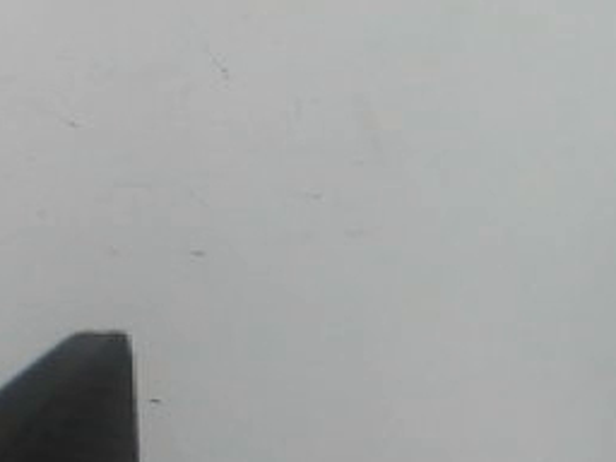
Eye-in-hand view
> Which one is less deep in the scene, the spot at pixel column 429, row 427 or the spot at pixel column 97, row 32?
Pretty sure it's the spot at pixel column 429, row 427.
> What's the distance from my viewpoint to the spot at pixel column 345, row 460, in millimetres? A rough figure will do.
373 mm.
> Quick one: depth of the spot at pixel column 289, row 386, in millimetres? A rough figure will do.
Around 391 mm.
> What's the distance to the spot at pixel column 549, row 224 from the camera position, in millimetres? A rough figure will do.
I'd say 406 mm.
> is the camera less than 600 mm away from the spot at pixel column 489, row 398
Yes.
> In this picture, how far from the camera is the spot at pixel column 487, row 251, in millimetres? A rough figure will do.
About 405 mm from the camera.
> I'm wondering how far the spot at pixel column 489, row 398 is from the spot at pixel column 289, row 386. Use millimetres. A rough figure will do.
approx 63 mm
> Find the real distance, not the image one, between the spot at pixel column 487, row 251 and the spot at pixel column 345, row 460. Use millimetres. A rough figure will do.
Around 84 mm.
